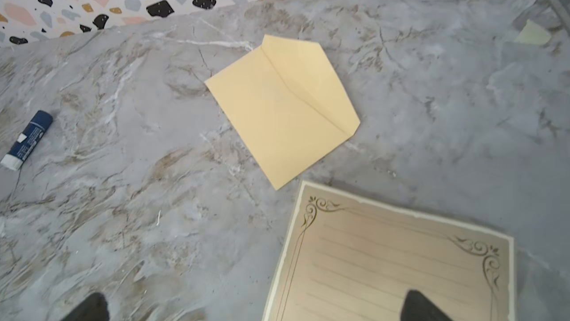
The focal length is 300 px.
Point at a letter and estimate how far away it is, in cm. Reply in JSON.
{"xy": [352, 288], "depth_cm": 27.1}
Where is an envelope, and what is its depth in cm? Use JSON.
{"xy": [283, 108], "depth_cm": 40.3}
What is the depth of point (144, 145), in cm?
43.7
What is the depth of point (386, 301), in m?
0.261
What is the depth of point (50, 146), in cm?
49.1
